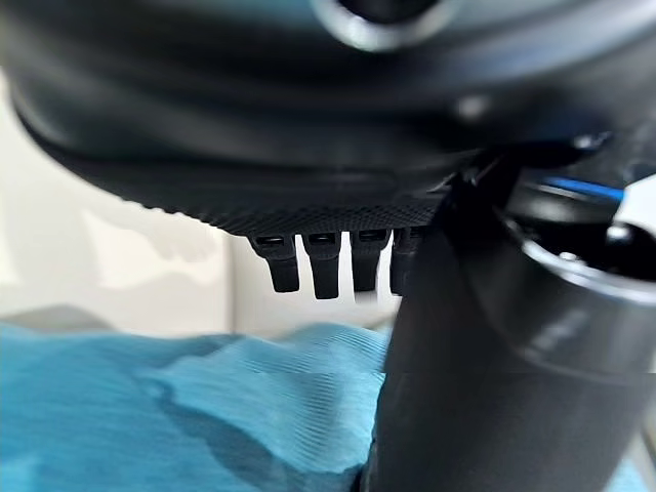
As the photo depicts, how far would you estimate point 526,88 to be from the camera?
0.154 feet

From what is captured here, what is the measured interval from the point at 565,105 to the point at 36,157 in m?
0.30

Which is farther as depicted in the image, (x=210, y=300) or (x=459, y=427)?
(x=210, y=300)

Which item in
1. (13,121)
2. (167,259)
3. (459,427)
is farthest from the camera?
(167,259)

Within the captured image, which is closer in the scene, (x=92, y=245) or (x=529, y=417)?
(x=529, y=417)

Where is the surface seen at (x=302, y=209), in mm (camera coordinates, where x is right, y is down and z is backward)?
(-10, -12, -77)

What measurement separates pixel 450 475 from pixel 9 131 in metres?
0.30

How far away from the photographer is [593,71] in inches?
1.78

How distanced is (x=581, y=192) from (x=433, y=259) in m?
0.03

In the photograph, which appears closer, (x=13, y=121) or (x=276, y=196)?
(x=276, y=196)

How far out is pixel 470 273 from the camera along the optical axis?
0.185ft

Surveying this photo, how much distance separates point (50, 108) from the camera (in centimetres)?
5.1

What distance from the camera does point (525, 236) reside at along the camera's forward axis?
5.4 cm

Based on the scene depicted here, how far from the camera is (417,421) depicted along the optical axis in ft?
0.23

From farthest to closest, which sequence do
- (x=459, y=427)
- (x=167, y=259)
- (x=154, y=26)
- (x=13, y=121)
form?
(x=167, y=259) → (x=13, y=121) → (x=459, y=427) → (x=154, y=26)

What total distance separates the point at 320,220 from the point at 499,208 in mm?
45

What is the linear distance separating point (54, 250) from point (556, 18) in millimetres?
287

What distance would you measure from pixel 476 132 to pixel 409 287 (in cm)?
3.5

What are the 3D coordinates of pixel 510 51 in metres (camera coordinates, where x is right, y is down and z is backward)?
(0.024, -0.029, -0.044)

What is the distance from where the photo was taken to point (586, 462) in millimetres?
60

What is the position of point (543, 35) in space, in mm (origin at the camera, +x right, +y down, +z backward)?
(28, -31, -43)

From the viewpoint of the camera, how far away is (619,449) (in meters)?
0.06

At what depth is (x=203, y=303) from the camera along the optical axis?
332 mm
